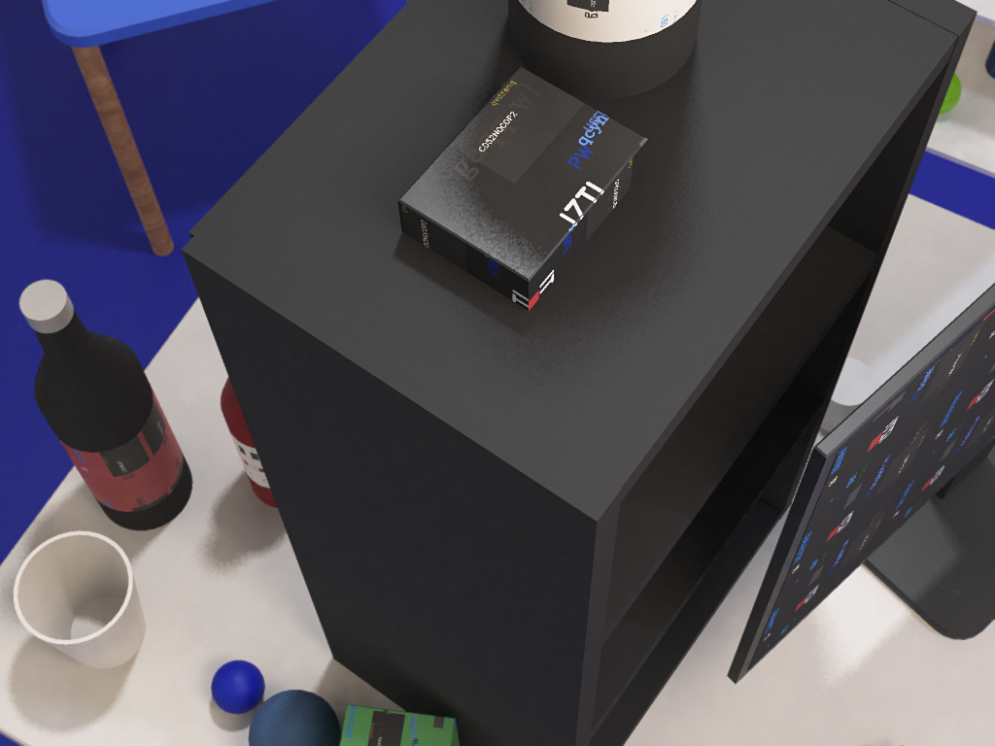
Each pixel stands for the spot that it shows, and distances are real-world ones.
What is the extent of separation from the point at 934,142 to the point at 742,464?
124.7 centimetres

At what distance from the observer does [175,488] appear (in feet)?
4.04

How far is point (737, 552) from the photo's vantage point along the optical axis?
3.998 feet

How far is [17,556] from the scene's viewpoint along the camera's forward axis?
124.7cm

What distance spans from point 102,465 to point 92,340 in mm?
119

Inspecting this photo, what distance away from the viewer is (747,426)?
2.779ft

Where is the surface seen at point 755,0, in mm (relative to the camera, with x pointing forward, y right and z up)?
(738, 121, 175)

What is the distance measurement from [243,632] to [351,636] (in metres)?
0.15

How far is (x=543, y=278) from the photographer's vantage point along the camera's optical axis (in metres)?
0.66

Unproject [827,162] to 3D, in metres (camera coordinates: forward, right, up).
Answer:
(0.695, 0.145, 0.093)

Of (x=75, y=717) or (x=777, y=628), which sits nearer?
(x=777, y=628)

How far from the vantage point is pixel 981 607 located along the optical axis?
120.2cm

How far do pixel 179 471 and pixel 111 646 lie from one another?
0.15 metres

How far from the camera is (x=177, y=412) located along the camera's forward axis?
130.3 cm

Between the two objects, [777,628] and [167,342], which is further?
[167,342]

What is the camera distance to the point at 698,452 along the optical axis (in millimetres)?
841

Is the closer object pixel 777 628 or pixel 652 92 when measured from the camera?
pixel 652 92
